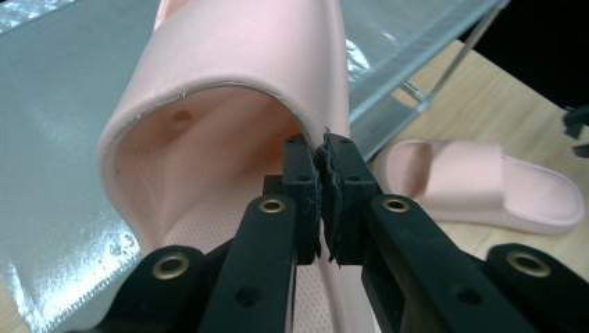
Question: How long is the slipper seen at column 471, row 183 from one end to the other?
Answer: 26 cm

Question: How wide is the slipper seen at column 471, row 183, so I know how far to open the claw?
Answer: 10 cm

